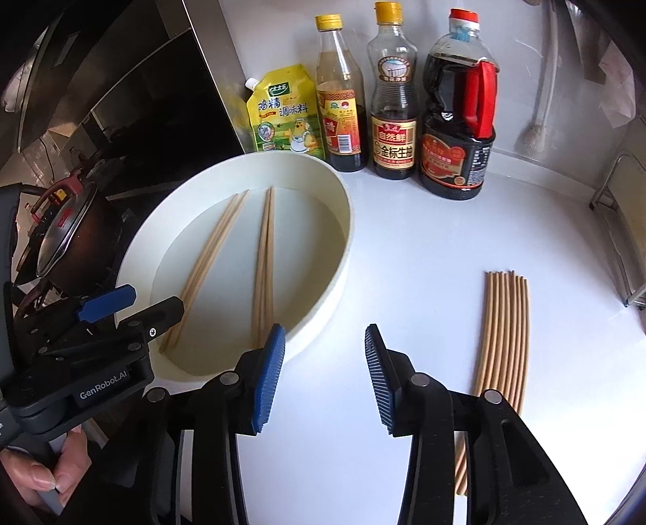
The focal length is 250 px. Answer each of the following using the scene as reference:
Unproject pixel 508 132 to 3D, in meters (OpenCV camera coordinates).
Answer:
(0.294, -0.228, 0.264)

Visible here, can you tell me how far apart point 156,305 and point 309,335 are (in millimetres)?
117

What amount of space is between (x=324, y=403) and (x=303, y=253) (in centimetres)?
15.4

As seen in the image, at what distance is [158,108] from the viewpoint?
0.953 feet

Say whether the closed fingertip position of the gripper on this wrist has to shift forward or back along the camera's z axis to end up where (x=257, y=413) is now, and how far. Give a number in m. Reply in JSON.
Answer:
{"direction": "back", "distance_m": 0.063}

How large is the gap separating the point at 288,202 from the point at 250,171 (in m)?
0.076

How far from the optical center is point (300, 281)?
24.9 centimetres

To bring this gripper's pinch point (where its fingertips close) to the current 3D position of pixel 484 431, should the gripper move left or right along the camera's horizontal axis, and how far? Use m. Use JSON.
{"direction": "right", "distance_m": 0.047}

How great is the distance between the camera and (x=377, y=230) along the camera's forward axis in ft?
0.974

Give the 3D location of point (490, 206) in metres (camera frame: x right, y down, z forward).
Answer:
(0.238, -0.098, 0.289)

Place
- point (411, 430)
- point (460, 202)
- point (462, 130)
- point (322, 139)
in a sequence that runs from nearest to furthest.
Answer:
point (411, 430)
point (462, 130)
point (460, 202)
point (322, 139)

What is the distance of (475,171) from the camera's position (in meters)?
0.257

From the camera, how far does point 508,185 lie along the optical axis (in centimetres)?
30.6

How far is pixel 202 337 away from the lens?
0.759 feet

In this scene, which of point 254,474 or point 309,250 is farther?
point 309,250

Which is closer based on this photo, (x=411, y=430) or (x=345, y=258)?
(x=411, y=430)

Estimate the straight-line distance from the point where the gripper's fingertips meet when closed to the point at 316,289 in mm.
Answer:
114

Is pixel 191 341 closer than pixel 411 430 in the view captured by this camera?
No

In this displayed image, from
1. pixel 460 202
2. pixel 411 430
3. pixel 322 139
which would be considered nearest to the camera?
pixel 411 430

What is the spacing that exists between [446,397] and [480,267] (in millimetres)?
236

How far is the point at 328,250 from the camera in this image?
10.35 inches

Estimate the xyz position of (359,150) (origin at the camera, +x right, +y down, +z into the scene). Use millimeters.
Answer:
(51, -184, 331)

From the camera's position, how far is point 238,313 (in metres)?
0.240

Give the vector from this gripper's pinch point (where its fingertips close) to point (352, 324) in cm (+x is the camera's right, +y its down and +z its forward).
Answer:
(2.6, 1.2, 11.2)

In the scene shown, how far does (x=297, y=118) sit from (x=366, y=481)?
476mm

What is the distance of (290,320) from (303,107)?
32.5 centimetres

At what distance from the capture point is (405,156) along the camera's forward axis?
0.302 m
